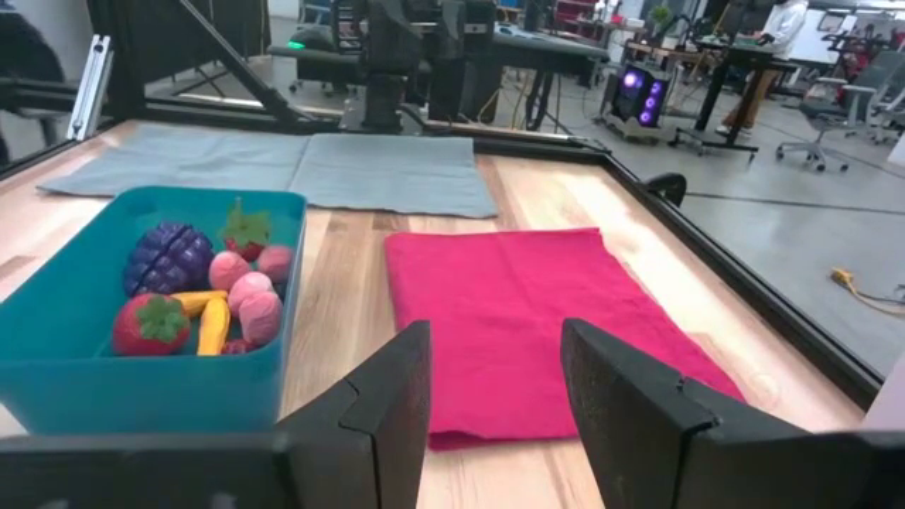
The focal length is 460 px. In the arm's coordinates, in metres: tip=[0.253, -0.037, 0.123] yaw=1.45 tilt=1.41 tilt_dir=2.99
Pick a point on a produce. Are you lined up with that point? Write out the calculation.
Produce: at (149, 324)
Where the gripper would land, going straight down: below the picture
Gap right in the picture ~ -0.162 m
Gap up in the picture ~ 0.118 m
Picture right, in the arm's axes = (cos(yaw), sin(yaw)) = (cos(1.45), sin(1.45)) = (0.121, 0.993)
Picture up, in the arm's axes = (-sin(yaw), cos(yaw)) = (-0.993, 0.121)
Move = gap right * picture right + gap up * picture up = -0.162 * (0.121, 0.993) + 0.118 * (-0.993, 0.121) = (-0.137, -0.147) m
Goal = tip + move = (0.253, -0.037) + (-0.137, -0.147) = (0.116, -0.184) m
Distance to move = sqrt((-0.137)**2 + (-0.147)**2) = 0.201 m
Lined up (within 0.02 m)? 0.201 >= 0.02, so no
